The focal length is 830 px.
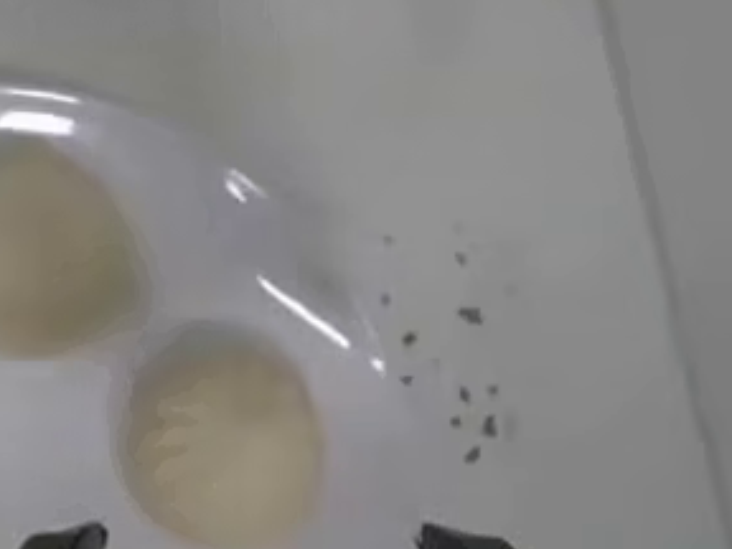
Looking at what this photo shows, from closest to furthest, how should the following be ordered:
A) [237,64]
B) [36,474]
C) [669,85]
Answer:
[36,474]
[237,64]
[669,85]

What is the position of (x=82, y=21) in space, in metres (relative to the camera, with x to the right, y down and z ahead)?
(-0.110, -0.098, 0.316)

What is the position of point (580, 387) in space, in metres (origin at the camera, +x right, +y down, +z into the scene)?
(0.094, 0.051, 0.390)

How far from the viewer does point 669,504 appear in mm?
400

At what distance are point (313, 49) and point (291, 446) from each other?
16.5cm

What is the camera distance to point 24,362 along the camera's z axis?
28.4cm

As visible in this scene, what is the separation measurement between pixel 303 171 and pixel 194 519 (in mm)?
145

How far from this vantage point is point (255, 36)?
34.8 cm

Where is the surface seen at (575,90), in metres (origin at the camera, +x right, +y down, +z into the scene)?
(0.095, -0.085, 0.419)

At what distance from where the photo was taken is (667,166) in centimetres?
43.5

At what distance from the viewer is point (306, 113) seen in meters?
0.351

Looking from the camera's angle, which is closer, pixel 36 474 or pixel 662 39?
pixel 36 474

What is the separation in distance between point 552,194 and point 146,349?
0.202 meters

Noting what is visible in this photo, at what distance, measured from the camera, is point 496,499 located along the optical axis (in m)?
0.361

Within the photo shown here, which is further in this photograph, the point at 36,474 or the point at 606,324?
the point at 606,324

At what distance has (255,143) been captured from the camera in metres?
0.335

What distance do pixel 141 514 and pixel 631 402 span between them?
23.1 cm

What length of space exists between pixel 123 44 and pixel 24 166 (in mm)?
65

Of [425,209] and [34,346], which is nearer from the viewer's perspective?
[34,346]

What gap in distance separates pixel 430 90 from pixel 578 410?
0.512 feet

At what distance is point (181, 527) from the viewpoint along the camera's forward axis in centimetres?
29.9

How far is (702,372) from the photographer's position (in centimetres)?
42.2

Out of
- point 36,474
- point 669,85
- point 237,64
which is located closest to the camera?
point 36,474
